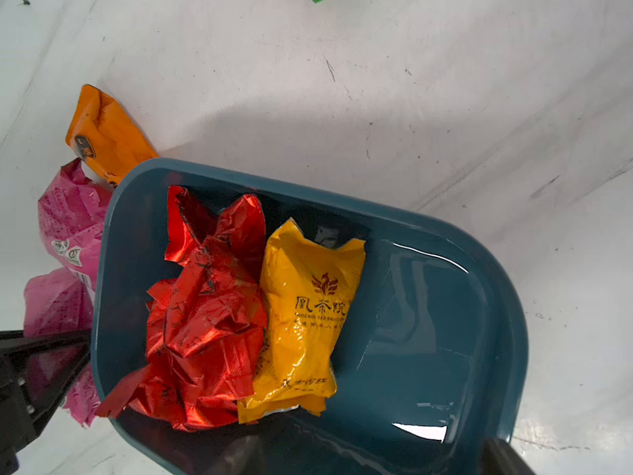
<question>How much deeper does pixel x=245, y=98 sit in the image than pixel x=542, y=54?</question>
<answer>approx. 9.7 cm</answer>
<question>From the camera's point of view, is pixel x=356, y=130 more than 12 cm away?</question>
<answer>yes</answer>
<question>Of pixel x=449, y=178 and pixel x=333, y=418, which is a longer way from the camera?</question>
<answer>pixel x=333, y=418</answer>
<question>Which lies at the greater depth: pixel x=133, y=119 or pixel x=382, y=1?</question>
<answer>pixel x=133, y=119</answer>
